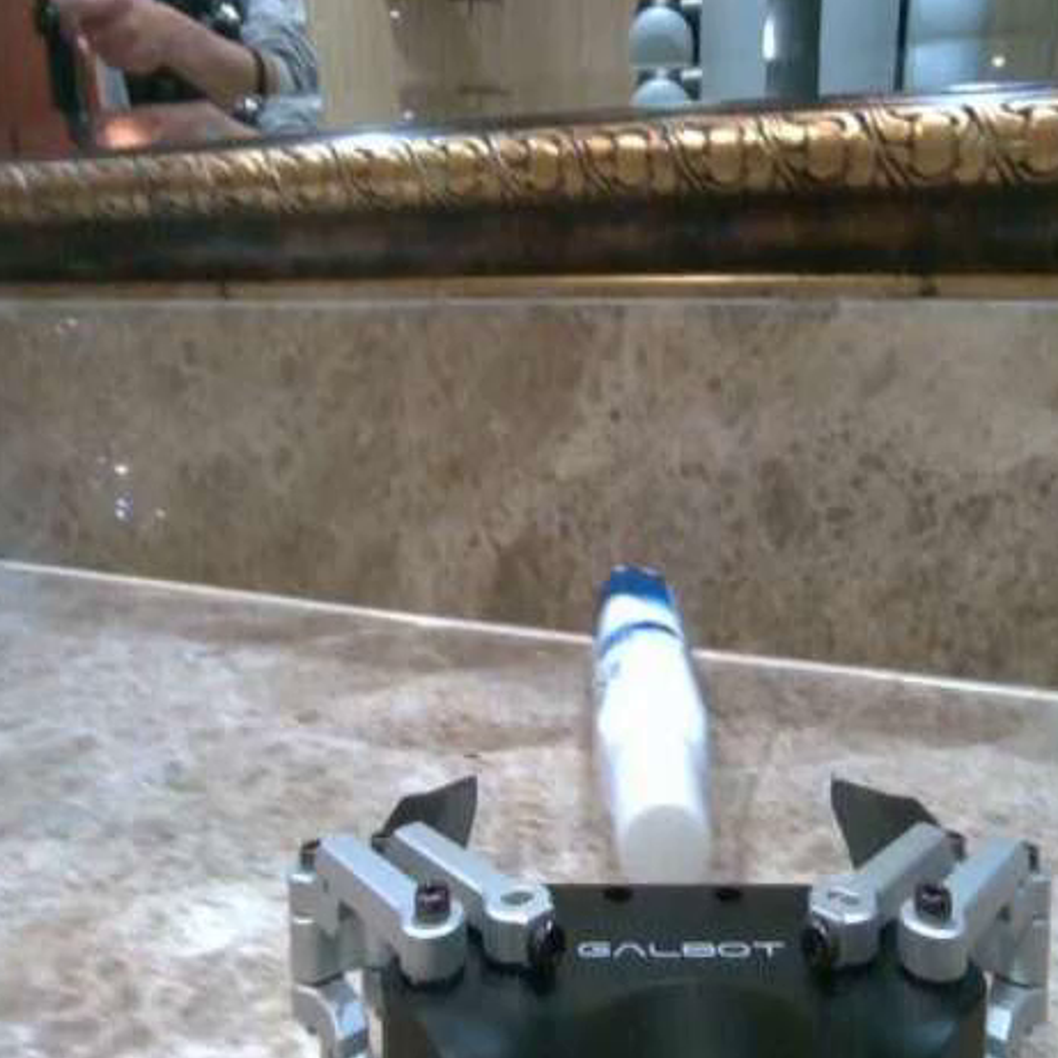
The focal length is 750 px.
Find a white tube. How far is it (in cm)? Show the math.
Pixel: (648, 703)
Endpoints: (595, 727), (705, 723)
Size in pixels = sqrt((705 - 595)**2 + (727 - 723)**2) = 110 px
Actual size ~ 3.5 cm
Distance = focal length * actual size / size in pixels = 750 * 3.5 / 110 = 23.9 cm
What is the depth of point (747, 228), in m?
0.309
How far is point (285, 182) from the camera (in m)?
0.351
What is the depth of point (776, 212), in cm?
30.3
